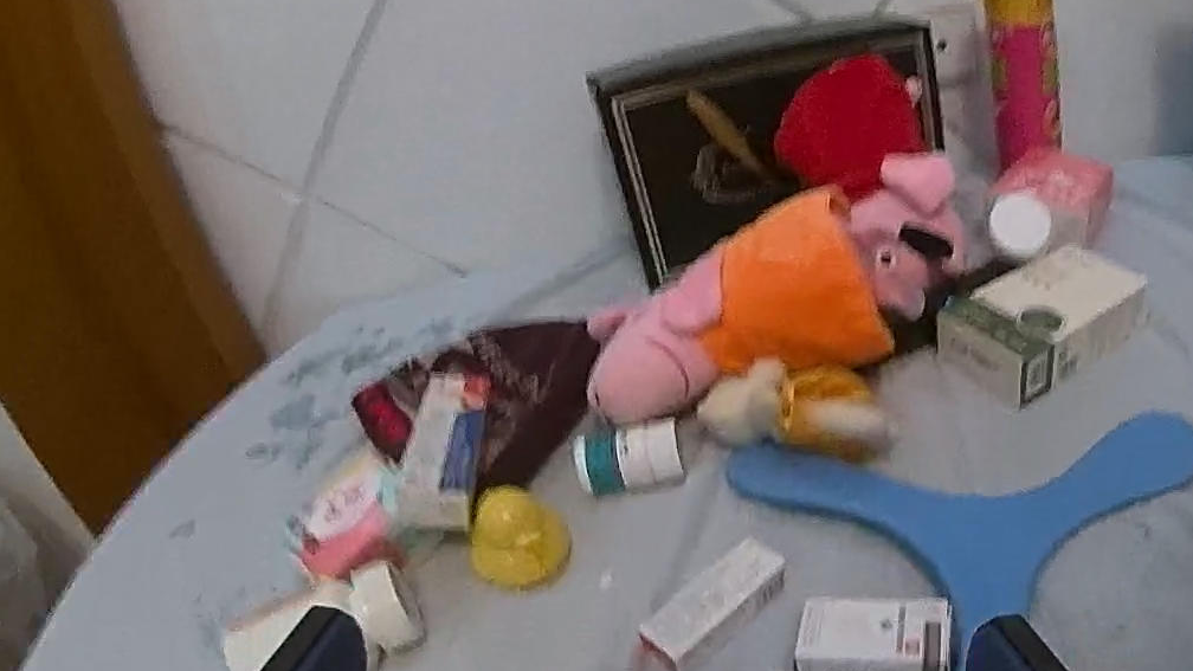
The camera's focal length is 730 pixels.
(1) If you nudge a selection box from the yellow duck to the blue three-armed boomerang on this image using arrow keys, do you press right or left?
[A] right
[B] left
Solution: A
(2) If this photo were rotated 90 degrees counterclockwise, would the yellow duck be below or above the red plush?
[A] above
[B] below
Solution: B
